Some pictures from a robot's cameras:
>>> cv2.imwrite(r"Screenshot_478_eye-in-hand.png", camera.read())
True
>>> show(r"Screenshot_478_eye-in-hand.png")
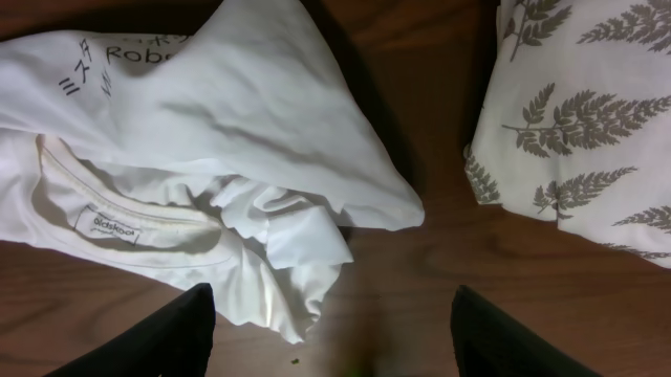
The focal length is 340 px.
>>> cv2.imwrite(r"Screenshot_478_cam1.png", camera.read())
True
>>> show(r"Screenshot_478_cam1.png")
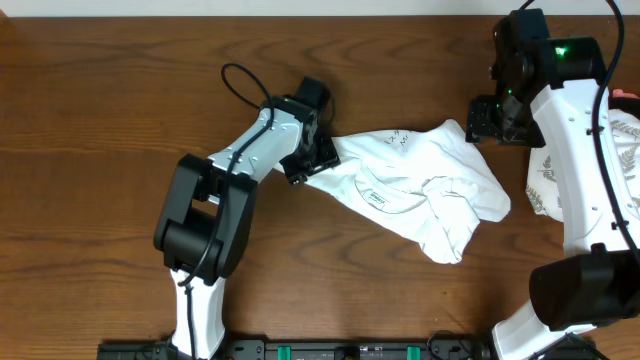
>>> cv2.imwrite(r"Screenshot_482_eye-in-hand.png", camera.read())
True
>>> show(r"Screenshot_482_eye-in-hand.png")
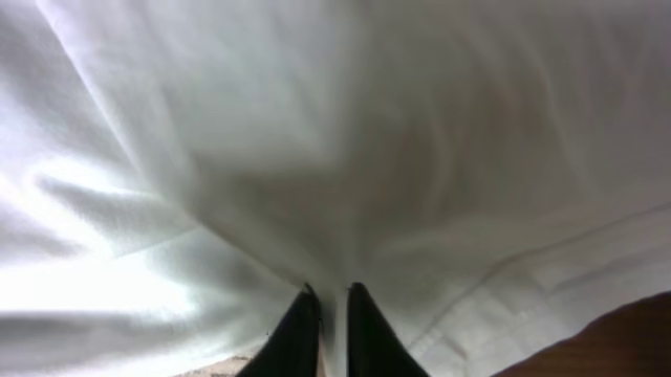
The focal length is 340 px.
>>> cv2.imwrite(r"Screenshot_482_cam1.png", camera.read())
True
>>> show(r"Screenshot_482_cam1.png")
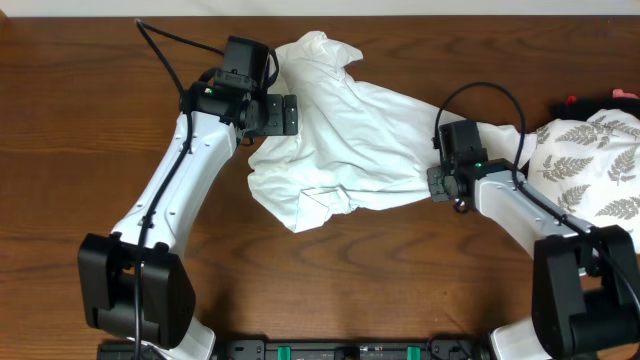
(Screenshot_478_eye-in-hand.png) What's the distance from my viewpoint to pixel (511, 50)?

0.228 m.

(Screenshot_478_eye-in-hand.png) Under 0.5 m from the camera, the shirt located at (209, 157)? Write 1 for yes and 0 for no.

1

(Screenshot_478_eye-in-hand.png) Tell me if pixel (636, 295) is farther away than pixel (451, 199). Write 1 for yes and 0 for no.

1

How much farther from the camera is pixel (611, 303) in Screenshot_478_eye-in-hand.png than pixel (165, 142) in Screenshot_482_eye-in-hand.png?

0.285 m.

